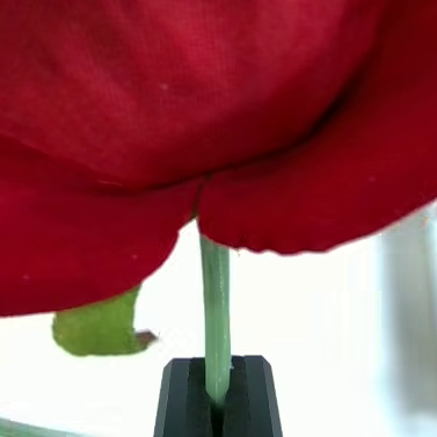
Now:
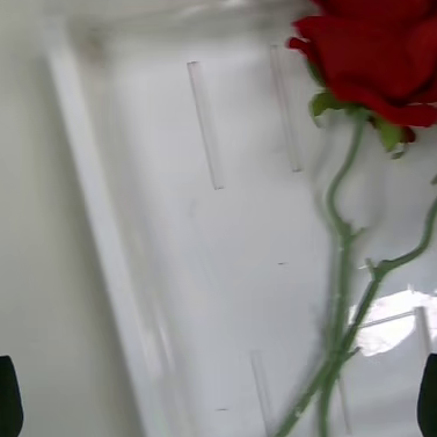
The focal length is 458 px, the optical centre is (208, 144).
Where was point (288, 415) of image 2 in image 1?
out of view
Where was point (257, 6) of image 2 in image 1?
out of view
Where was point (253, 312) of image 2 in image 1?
out of view
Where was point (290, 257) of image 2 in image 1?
out of view
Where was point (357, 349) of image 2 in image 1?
out of view
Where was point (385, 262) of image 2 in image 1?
out of view
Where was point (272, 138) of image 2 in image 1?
out of view
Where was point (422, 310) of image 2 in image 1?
out of view
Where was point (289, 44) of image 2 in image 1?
out of view
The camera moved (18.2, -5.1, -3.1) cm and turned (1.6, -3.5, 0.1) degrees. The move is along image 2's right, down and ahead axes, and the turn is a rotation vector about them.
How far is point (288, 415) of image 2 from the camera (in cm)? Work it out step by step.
In image 1: out of view, so can't triangulate
Depth ≈ 28.2 cm
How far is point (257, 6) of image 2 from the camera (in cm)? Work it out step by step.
In image 1: out of view, so can't triangulate
Depth ≈ 25.4 cm
